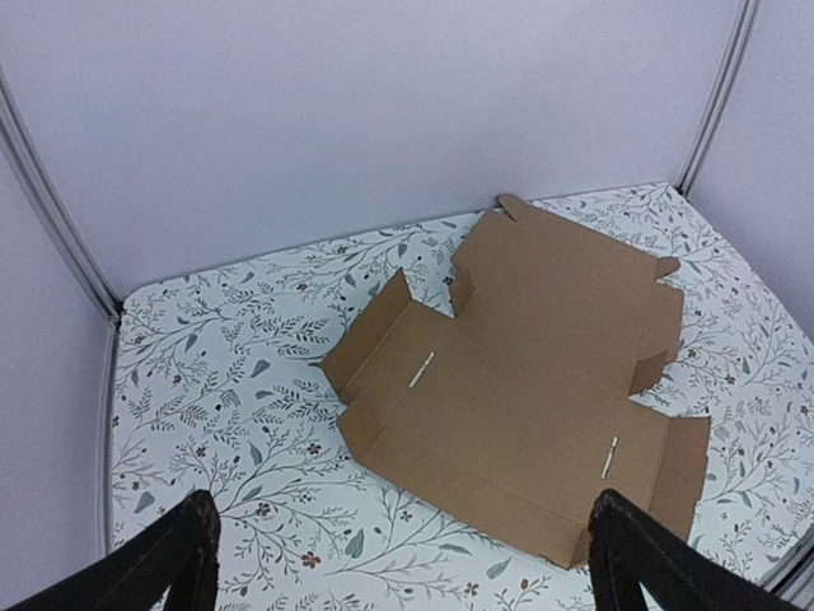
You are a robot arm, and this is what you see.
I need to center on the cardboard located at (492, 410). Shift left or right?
It's right for the cardboard located at (492, 410).
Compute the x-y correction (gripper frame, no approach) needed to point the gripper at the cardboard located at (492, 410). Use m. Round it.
You'd move 0.10m right and 0.24m down.
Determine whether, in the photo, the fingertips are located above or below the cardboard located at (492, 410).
The fingertips appear below the cardboard located at (492, 410) in the photo.
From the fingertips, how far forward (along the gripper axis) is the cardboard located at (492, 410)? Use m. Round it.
Around 0.33m forward.
